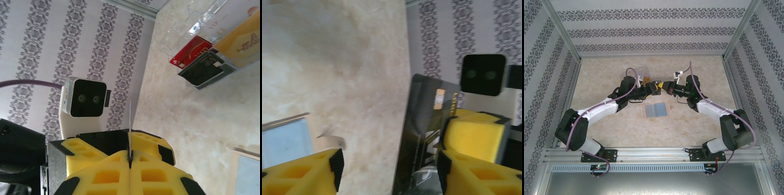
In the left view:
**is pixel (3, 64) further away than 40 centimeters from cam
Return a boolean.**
True

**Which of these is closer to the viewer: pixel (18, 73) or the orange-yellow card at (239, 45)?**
The orange-yellow card at (239, 45)

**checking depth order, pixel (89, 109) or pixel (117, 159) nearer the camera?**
Pixel (117, 159)

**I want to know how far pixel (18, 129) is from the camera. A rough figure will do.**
Roughly 20 centimeters

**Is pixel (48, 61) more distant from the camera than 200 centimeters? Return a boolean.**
False

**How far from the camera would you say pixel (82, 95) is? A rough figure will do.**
Roughly 17 centimeters

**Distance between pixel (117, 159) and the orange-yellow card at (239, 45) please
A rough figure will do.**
Roughly 26 centimeters

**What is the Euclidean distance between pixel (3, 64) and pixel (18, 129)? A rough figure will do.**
Roughly 57 centimeters

